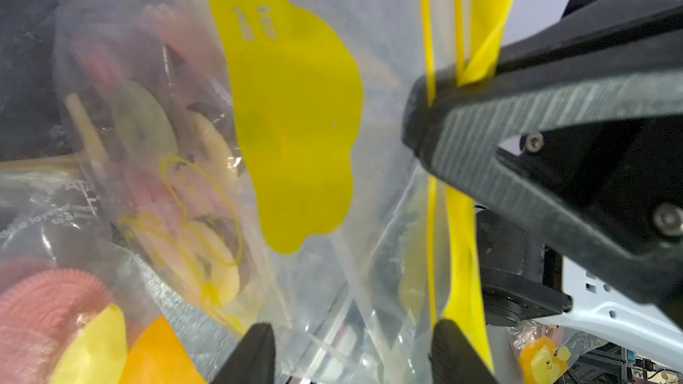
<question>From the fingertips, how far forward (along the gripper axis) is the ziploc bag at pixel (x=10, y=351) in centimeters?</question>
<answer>1.4 cm</answer>
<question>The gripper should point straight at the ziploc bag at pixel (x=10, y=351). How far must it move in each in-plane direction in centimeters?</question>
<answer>11.3 cm to the left / 2.5 cm down</answer>
